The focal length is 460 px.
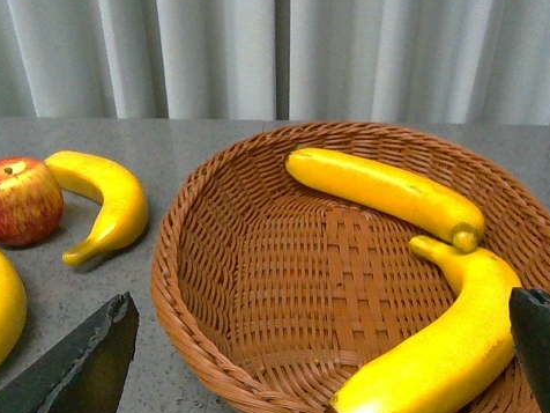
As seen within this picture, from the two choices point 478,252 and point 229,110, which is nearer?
point 478,252

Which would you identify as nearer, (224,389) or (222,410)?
(224,389)

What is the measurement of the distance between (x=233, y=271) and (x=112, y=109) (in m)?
0.45

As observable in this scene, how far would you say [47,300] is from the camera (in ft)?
1.08

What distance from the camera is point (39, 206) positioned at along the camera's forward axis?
0.37 metres

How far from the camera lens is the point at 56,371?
74mm

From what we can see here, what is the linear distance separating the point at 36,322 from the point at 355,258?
23.1 centimetres

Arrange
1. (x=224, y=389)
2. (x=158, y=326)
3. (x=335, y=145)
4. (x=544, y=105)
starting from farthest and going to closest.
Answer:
(x=544, y=105) → (x=335, y=145) → (x=158, y=326) → (x=224, y=389)

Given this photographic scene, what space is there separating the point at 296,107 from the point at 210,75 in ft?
0.42

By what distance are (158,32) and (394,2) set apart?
310 mm

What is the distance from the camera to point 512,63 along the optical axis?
0.62 m

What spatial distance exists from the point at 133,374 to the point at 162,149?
33.1cm

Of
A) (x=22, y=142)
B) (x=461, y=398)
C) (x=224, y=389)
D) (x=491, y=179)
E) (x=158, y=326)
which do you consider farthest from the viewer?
(x=22, y=142)

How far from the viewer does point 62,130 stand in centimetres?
61.1

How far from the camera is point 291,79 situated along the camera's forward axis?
0.62 meters

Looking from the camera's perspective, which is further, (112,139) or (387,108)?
(387,108)

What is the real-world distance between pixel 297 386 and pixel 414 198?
17.8 centimetres

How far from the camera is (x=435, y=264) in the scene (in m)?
0.34

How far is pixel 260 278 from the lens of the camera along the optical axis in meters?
0.33

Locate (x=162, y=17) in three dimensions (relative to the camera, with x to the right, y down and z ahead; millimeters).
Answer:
(-144, -241, 583)

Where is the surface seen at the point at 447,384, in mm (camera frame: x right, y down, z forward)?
(83, 85, 221)

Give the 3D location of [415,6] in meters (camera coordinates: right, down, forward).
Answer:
(0.178, -0.254, 0.580)

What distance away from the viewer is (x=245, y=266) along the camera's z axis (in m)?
0.34
